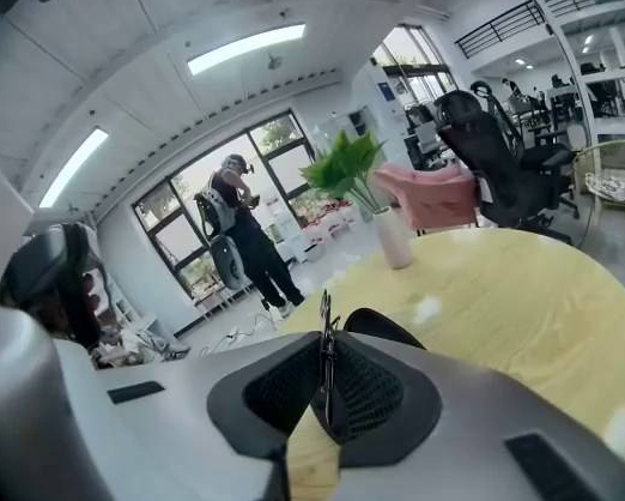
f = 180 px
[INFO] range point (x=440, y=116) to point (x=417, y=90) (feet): 16.1
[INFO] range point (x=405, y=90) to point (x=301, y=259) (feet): 16.3
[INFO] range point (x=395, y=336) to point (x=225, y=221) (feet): 4.7
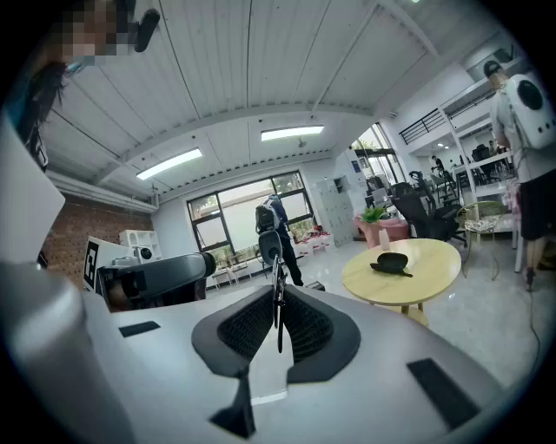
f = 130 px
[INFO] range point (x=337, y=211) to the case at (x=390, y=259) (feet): 9.8
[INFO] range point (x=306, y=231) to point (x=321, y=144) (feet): 8.5
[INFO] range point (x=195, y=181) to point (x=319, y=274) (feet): 12.3
